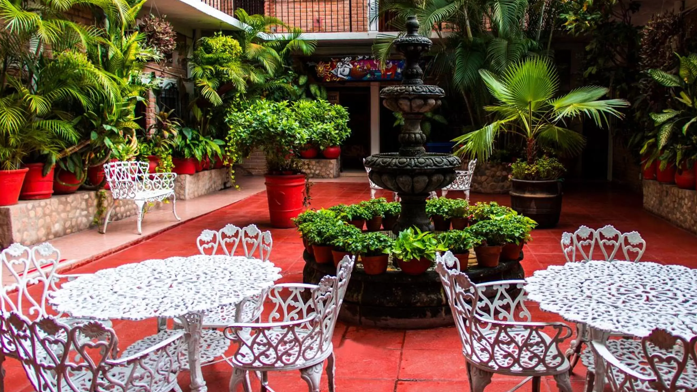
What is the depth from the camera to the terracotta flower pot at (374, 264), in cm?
387.3
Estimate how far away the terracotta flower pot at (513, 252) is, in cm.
428.5
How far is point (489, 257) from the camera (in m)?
4.098
